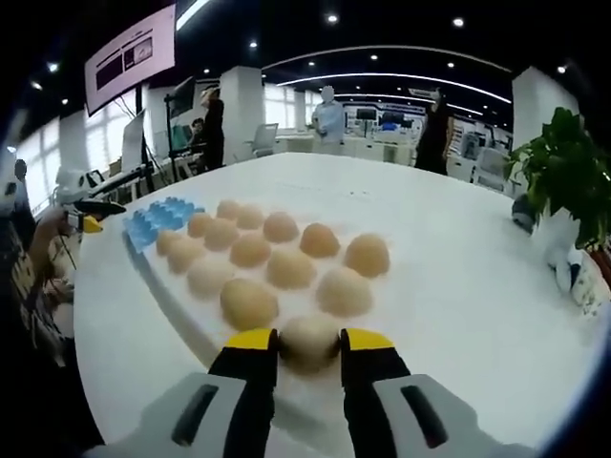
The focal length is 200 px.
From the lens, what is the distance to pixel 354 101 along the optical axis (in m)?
4.706

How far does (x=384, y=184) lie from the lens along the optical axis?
54.7cm

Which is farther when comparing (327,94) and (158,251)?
(327,94)

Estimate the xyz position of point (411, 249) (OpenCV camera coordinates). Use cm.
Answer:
(14.7, 2.0, 26.1)

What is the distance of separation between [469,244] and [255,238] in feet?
1.103

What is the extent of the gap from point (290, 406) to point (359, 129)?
5833 millimetres

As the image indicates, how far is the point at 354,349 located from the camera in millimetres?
81

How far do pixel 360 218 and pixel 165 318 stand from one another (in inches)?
12.87

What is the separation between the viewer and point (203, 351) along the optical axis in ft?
0.433

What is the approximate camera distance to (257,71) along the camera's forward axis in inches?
133.32

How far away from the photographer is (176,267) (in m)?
0.177

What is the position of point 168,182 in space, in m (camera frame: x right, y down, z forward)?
(-1.513, -0.572, 1.744)

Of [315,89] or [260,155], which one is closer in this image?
[260,155]

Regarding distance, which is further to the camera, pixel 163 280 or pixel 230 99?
pixel 230 99

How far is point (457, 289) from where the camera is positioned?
18.3cm

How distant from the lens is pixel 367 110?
14.768ft

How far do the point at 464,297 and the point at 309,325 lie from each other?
0.187 metres

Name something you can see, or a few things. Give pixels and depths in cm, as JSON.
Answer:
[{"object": "white tray", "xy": [180, 310], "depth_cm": 14.0}]
